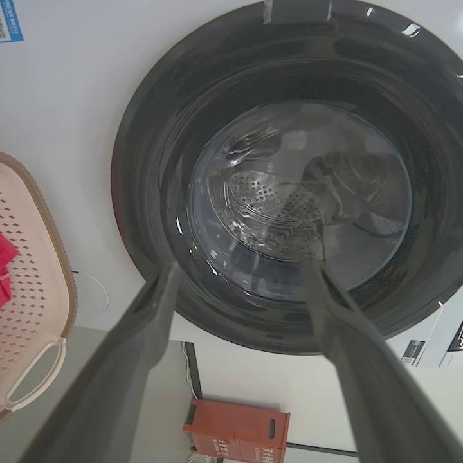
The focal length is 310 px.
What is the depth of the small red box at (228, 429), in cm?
129.4
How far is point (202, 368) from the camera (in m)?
1.356
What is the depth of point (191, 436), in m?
1.331
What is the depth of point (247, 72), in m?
0.344
